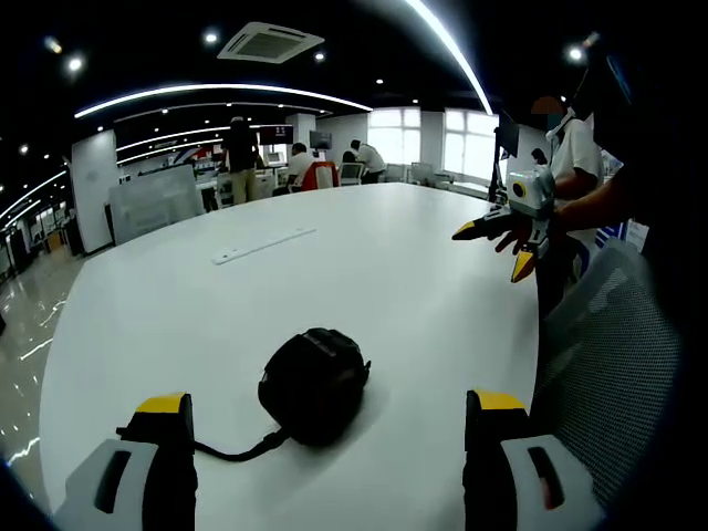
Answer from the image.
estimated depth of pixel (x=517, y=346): 23.9 cm.
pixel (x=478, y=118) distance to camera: 352.3 cm.
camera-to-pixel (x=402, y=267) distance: 42.9 cm.
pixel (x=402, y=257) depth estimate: 46.9 cm.
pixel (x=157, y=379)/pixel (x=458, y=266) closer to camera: Pixel (x=157, y=379).
